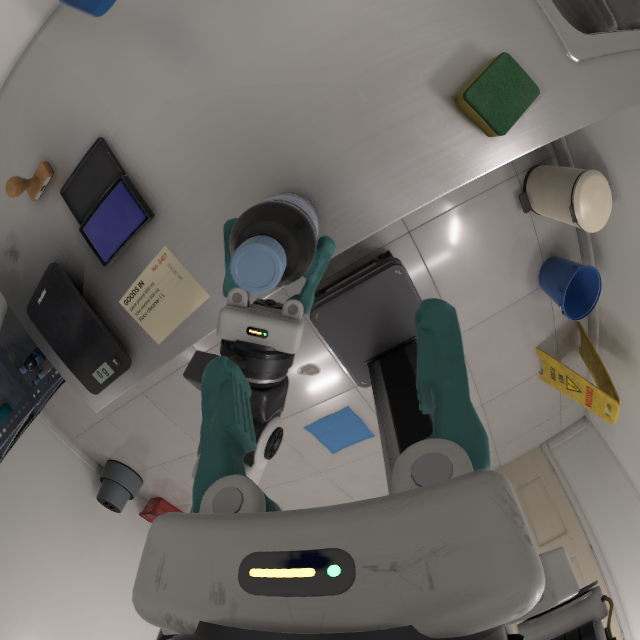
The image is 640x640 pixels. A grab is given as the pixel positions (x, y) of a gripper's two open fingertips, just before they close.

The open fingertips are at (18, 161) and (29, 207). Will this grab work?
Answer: Yes

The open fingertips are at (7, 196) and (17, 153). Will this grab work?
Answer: No

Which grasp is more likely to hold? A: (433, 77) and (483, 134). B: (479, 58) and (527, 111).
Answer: B

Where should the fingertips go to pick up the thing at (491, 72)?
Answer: [[467, 68], [518, 123]]

